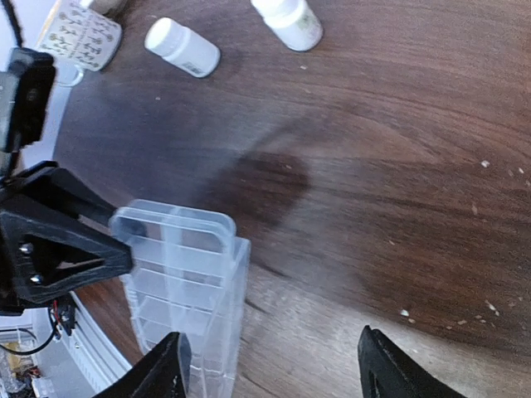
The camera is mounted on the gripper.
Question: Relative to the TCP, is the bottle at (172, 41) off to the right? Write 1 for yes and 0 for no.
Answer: 0

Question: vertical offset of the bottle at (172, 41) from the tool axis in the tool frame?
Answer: For the arm to point straight at the bottle at (172, 41), its up/down shift in the gripper's own frame is 12.2cm up.

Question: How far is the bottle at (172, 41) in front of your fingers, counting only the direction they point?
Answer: Along the gripper's pointing direction, the bottle at (172, 41) lies ahead of the fingertips by 15.0cm.

